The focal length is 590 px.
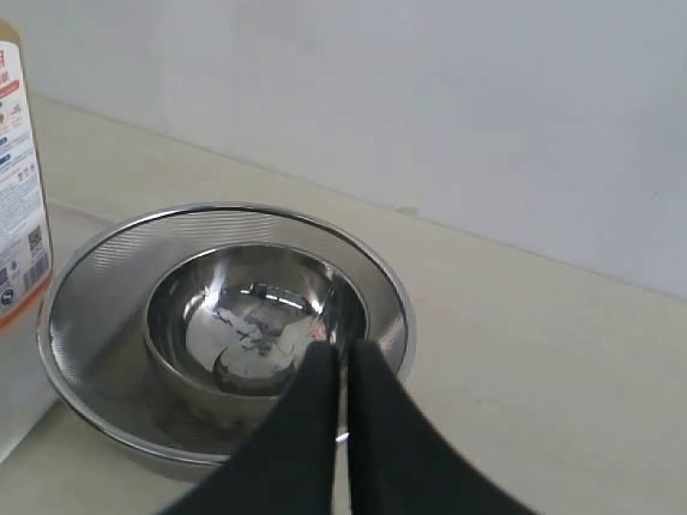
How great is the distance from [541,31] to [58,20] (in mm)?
492

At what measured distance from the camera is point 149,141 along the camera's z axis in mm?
658

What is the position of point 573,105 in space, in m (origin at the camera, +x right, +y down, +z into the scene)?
(0.200, -0.132, 0.505)

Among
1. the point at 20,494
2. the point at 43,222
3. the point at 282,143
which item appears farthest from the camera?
the point at 282,143

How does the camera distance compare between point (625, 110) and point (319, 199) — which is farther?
point (319, 199)

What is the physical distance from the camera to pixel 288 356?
1.329 ft

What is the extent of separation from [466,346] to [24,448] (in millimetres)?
319

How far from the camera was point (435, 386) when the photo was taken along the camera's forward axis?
1.480 feet

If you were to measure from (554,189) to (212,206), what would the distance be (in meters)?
0.317

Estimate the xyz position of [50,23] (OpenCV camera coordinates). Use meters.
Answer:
(-0.312, -0.251, 0.629)

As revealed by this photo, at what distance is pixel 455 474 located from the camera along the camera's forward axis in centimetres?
7.3

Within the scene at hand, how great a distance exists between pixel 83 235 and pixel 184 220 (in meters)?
0.114

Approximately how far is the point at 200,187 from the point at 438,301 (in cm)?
26.6

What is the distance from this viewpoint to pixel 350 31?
528 millimetres

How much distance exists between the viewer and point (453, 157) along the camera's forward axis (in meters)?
0.570

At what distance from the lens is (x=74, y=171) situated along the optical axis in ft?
1.940

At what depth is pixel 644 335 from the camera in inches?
21.04

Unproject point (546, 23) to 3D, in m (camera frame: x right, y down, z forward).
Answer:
(0.165, -0.191, 0.473)

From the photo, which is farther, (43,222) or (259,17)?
(259,17)

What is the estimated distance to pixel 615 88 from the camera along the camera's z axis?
486 mm

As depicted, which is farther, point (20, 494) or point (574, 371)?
point (574, 371)

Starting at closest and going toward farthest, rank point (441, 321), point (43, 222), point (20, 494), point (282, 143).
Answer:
point (20, 494)
point (43, 222)
point (441, 321)
point (282, 143)

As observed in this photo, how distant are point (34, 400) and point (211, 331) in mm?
114
